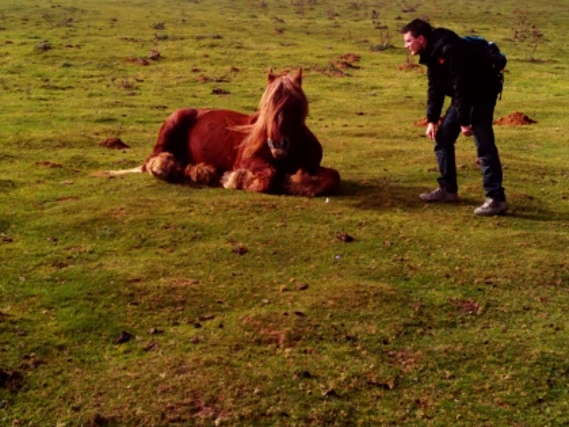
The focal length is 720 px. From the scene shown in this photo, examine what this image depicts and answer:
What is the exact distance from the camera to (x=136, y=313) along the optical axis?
7083 millimetres

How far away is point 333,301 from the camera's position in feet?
23.9

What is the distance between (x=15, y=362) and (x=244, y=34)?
119 ft

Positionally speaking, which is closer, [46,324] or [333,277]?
[46,324]

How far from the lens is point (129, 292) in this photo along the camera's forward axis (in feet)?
24.6

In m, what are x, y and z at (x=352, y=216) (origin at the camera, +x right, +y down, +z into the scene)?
(0.96, 0.04, 10.11)

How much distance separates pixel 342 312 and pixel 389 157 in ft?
24.8

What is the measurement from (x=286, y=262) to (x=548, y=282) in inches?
116

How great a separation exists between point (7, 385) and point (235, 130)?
648 cm

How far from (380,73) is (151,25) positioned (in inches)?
786

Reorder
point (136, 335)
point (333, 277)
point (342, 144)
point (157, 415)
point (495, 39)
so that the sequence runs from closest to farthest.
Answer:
1. point (157, 415)
2. point (136, 335)
3. point (333, 277)
4. point (342, 144)
5. point (495, 39)

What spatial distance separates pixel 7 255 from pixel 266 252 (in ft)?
10.0

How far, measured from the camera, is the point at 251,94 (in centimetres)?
2265

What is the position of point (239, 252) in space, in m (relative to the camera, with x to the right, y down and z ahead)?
(-0.55, 0.47, 8.73)

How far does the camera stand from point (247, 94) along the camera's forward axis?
22667 millimetres

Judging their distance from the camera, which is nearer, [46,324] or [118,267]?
[46,324]

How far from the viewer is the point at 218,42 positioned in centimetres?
3584

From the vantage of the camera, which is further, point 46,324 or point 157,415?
point 46,324

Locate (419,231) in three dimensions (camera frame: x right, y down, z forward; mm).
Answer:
(1786, 231, 9549)

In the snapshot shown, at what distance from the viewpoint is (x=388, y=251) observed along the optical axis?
889 cm

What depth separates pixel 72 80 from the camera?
25.0m

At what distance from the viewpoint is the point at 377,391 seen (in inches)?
230

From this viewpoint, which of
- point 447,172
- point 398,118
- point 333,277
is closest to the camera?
point 333,277
